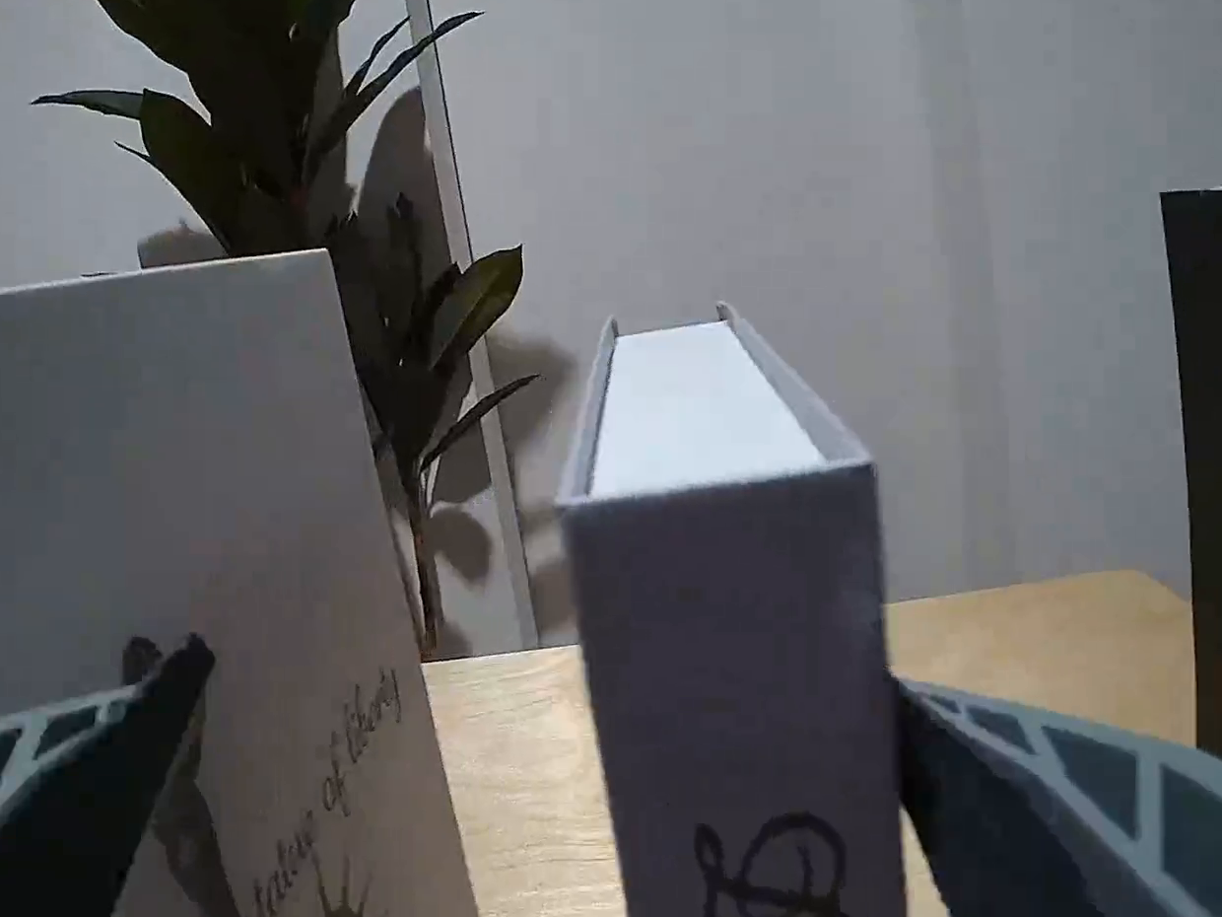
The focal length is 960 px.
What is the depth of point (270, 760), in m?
0.179
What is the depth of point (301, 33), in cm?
119.4
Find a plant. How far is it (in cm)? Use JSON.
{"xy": [414, 323], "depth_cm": 141.1}
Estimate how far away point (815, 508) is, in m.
0.088
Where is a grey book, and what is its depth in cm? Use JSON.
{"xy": [720, 493], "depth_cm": 8.8}
